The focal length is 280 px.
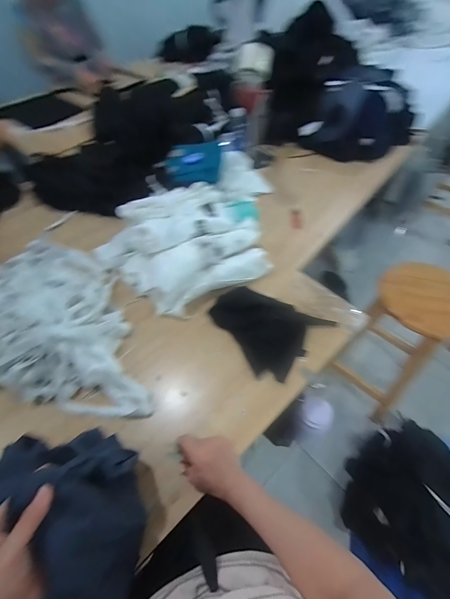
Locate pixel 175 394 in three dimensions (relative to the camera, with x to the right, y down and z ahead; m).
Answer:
(-0.097, 0.187, 0.544)

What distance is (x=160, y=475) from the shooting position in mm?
472

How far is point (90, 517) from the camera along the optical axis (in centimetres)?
30.2

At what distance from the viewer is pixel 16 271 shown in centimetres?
63.5

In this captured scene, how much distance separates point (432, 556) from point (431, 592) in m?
0.081

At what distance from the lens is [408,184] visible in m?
1.477

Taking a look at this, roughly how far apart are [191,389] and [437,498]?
0.933 metres

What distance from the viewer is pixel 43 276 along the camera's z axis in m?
0.691

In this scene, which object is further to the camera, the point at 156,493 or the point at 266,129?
the point at 266,129

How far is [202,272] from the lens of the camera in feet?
2.106

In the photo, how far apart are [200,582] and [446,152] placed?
2.639 meters

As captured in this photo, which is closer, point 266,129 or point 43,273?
point 43,273

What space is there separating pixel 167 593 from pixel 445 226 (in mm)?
2200

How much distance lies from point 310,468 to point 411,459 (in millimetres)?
361

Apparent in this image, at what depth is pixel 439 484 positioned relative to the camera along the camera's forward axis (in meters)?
0.894

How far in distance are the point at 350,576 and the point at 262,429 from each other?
0.237 metres

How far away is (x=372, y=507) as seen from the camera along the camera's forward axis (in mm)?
958

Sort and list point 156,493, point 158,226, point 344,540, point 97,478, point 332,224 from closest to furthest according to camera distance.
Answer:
point 97,478
point 156,493
point 158,226
point 332,224
point 344,540

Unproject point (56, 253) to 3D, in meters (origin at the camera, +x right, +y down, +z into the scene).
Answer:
(-0.487, -0.133, 0.796)

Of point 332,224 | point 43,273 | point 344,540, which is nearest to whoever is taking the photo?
point 43,273

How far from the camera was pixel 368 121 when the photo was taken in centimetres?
106.2

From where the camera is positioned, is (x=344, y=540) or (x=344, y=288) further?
(x=344, y=288)

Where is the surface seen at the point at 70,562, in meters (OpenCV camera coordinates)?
(-0.159, 0.270, 0.283)
